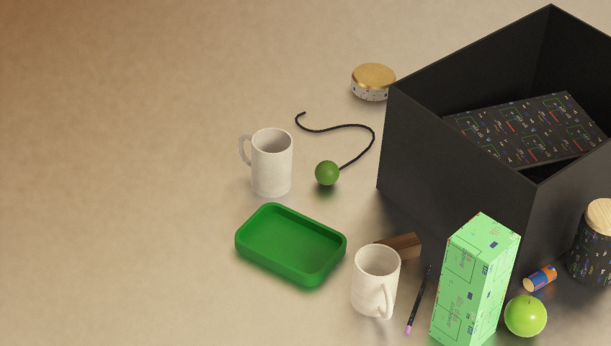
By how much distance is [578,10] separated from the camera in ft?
7.138

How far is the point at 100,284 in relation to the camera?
1528 millimetres

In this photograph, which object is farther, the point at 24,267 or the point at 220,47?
the point at 220,47

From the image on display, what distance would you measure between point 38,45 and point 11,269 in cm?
60.3

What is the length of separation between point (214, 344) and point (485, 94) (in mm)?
686

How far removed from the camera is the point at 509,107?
66.90 inches

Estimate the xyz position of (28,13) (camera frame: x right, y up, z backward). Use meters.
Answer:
(-0.570, 0.328, -2.065)

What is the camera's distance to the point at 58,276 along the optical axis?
1535 millimetres

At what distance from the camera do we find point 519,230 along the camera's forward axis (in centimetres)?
147.6

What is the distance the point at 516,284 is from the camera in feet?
5.114

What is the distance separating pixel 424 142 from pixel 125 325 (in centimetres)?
53.3

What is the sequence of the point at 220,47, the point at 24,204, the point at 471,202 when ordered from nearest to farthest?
the point at 471,202 < the point at 24,204 < the point at 220,47

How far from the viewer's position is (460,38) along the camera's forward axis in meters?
2.073

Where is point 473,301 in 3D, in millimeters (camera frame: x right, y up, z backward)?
(231, -176, -1377)

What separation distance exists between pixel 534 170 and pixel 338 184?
339 millimetres

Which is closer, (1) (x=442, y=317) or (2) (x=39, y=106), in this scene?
(1) (x=442, y=317)

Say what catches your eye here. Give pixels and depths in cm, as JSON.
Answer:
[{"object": "pen", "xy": [417, 301], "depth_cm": 152.3}, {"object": "mug", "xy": [374, 288], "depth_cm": 146.4}]

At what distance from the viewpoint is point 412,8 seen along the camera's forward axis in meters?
2.150
